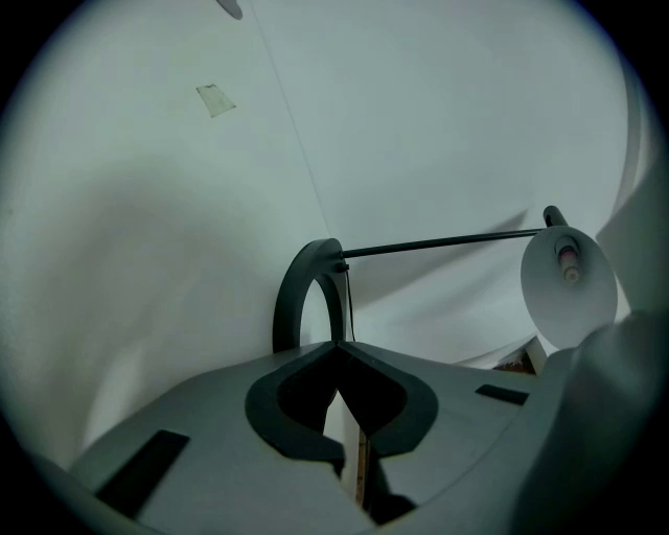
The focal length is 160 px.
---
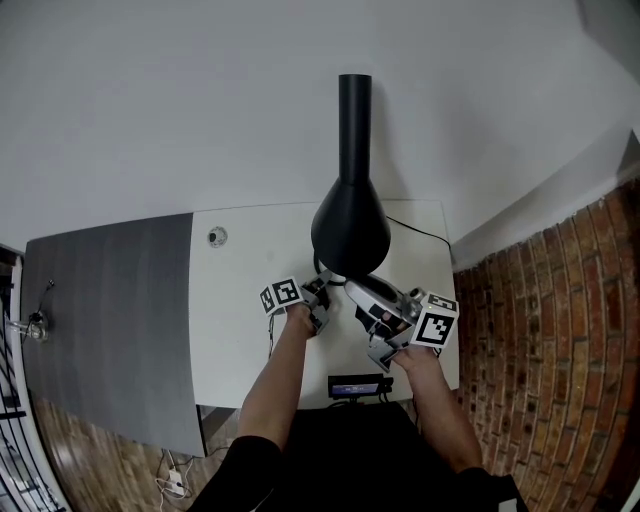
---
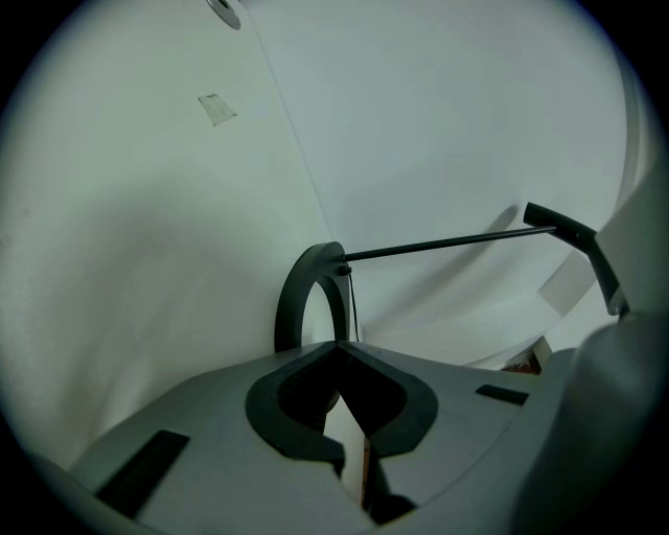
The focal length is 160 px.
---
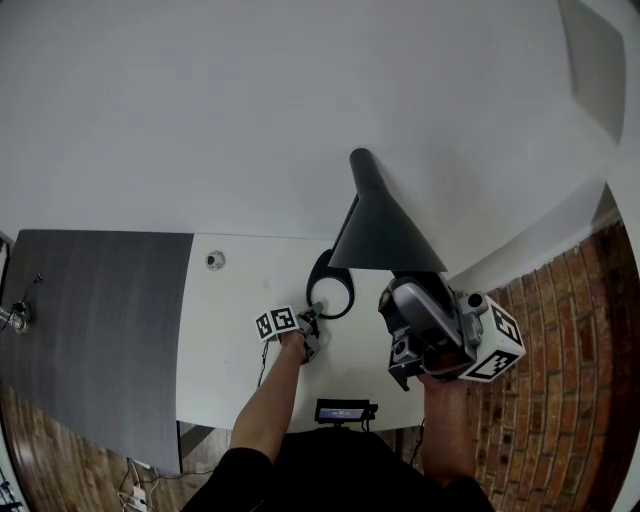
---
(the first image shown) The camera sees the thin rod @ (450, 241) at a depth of 7.1 in.
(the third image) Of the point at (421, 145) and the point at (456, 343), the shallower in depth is the point at (421, 145).
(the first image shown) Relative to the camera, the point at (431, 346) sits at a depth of 14.2 in.
